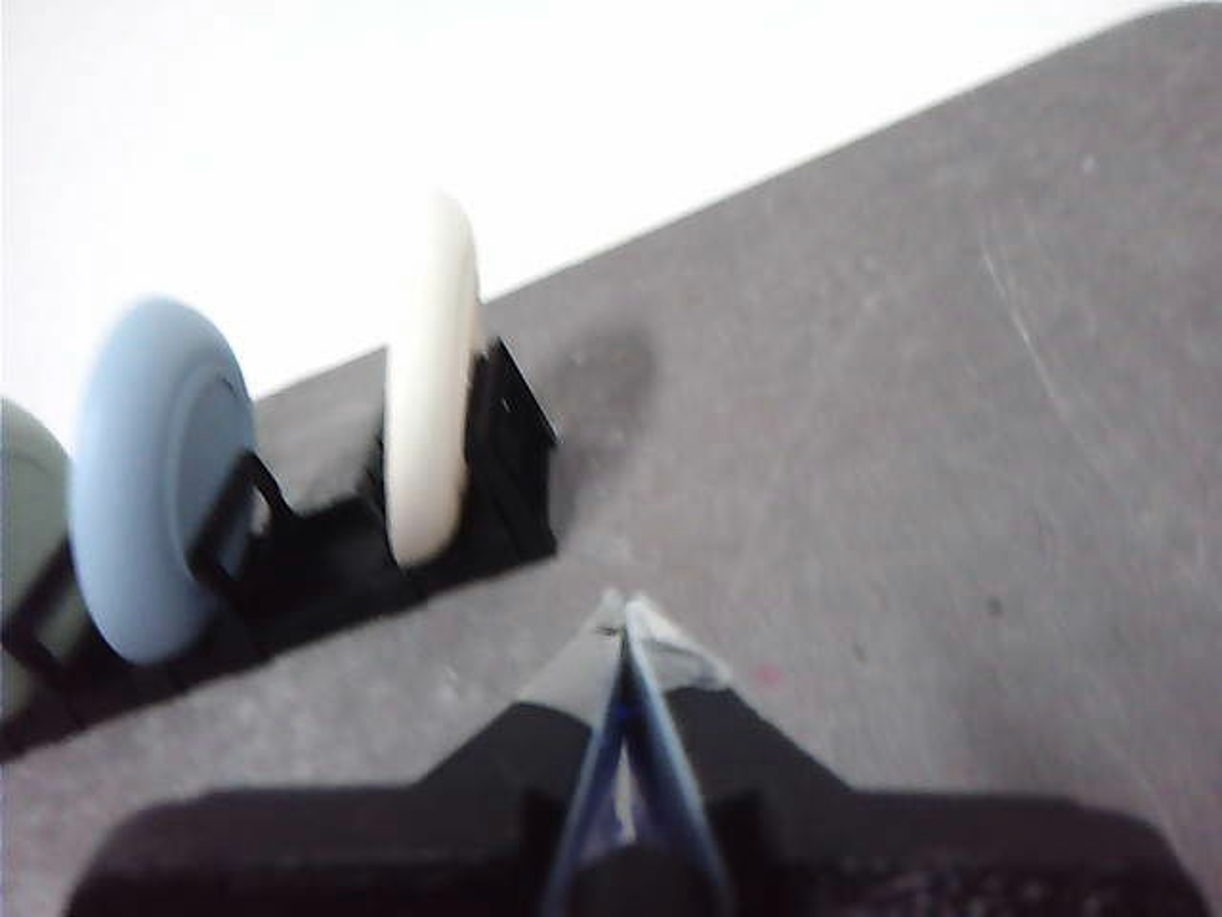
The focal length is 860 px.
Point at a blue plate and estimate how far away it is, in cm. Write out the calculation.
Position in the image: (167, 421)
Edge pixels: (118, 653), (192, 311)
Size in pixels = sqrt((192 - 118)^2 + (653 - 311)^2) = 350 px
Actual size: about 18.3 cm
Depth = focal length * actual size / size in pixels = 860 * 18.3 / 350 = 45.0 cm
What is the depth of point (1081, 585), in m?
0.316
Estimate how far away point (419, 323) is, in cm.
37.7
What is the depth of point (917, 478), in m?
0.391
